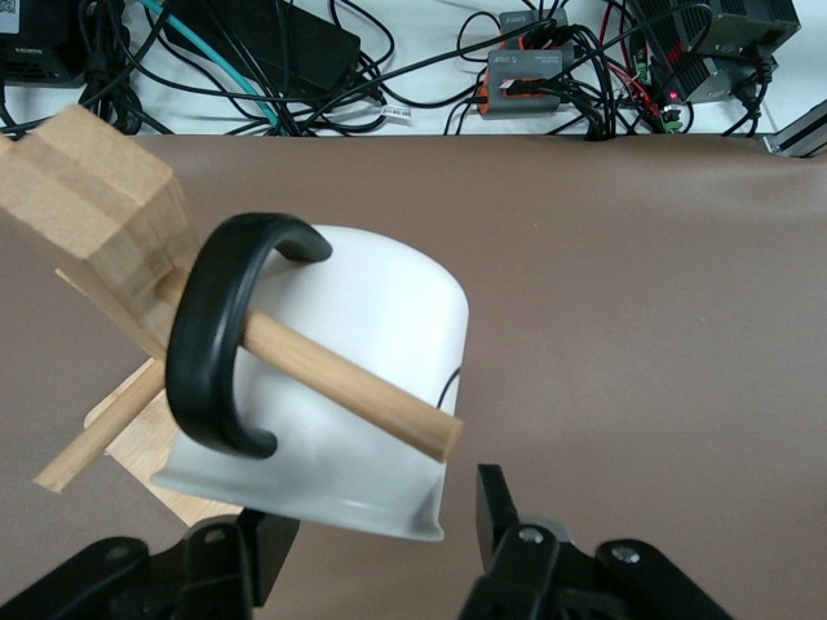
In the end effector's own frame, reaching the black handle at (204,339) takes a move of twenty-four millimetres to the left, sixty-five millimetres up and seventy-seven millimetres back.
